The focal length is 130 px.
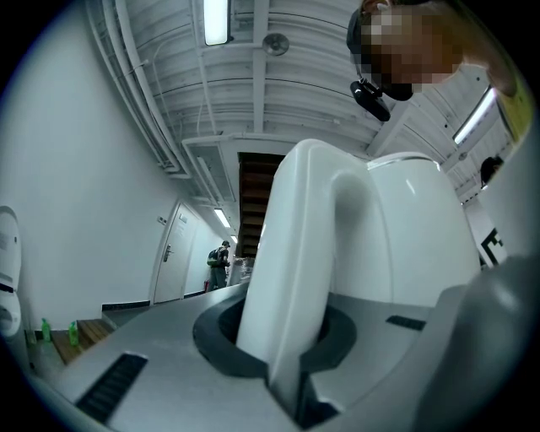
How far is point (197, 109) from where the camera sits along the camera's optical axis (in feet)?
4.101

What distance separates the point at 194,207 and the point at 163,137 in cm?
197.2

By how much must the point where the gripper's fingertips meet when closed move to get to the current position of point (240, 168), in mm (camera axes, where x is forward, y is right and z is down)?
(1771, -469, -810)

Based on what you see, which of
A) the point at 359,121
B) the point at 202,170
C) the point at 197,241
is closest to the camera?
the point at 359,121

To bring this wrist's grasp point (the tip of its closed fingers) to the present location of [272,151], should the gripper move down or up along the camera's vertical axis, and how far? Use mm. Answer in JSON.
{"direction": "up", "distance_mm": 949}

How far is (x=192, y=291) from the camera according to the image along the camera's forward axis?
3.031m

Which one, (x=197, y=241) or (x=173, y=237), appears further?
(x=197, y=241)

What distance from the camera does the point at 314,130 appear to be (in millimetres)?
1512

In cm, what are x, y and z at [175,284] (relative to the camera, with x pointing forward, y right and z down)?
(224.7, -212.7, 151.8)

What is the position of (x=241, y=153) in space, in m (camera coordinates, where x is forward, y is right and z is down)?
(1.808, -0.441, -0.965)

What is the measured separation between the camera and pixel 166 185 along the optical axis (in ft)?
6.335

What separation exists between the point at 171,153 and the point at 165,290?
2559 mm

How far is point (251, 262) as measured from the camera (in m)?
1.802

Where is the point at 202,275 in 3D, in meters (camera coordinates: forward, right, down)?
(3.621, -2.214, 1.902)

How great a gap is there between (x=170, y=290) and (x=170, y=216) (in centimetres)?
158.5

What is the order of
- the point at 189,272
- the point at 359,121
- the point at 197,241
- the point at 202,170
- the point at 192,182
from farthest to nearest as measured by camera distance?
the point at 197,241 > the point at 189,272 > the point at 192,182 > the point at 202,170 > the point at 359,121

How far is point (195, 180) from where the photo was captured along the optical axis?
7.258ft

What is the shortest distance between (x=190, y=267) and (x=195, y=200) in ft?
5.871

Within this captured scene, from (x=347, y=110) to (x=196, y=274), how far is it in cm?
482.7

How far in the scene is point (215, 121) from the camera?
1.460 m

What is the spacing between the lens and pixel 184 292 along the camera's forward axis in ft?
8.404

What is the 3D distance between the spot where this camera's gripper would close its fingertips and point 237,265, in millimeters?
1865

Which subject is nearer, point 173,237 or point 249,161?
point 249,161

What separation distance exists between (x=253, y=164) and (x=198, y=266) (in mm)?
3315

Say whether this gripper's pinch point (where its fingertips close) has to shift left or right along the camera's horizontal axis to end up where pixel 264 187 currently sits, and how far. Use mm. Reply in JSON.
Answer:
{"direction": "left", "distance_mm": 113}

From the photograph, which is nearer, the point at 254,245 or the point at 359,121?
the point at 359,121

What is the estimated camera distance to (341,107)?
1172mm
